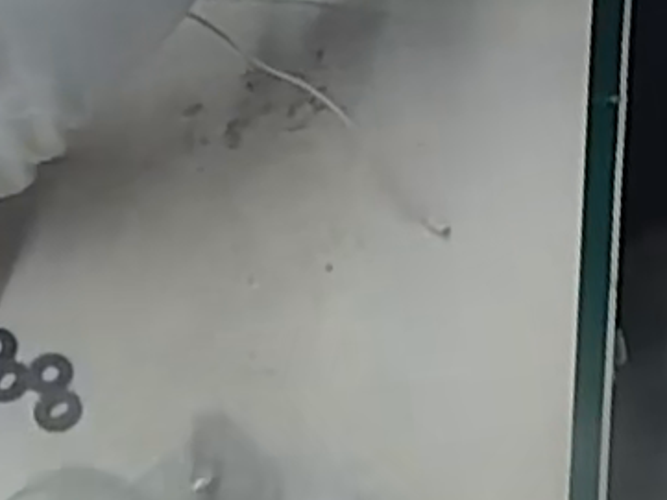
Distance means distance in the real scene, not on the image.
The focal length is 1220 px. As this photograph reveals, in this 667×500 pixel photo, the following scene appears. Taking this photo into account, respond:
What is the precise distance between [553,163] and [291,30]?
8.8 centimetres

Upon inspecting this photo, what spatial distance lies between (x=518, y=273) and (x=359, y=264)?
0.039 metres

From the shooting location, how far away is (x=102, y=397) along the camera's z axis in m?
0.288

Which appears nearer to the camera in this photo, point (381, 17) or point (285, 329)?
point (285, 329)

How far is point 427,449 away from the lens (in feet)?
0.892

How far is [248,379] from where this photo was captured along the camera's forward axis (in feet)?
0.948

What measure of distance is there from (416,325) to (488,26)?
10.2cm

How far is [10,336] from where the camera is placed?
11.75 inches

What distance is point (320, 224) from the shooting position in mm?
312

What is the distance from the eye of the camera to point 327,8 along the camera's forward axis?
13.86 inches

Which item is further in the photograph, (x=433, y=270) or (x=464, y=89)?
(x=464, y=89)

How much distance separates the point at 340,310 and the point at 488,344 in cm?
3.7

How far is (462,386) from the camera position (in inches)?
11.07

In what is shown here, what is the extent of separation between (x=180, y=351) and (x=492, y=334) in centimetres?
7.5

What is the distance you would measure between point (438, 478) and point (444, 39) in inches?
5.33

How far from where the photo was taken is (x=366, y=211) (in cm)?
31.2

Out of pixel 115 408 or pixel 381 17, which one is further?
pixel 381 17

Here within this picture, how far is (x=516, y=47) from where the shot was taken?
34.2cm

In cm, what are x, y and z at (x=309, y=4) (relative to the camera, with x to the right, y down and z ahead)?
(-0.7, -7.1, 35.4)

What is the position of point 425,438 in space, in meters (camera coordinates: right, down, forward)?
(0.021, 0.043, 0.274)

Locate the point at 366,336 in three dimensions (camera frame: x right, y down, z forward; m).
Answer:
(0.008, 0.021, 0.292)
